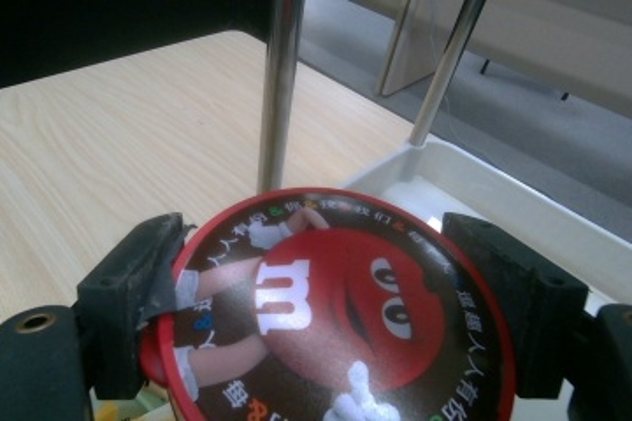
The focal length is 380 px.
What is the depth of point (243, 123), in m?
0.42
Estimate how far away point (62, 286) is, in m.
0.27
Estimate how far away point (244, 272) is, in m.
0.08
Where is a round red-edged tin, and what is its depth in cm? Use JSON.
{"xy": [343, 321], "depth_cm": 7.3}
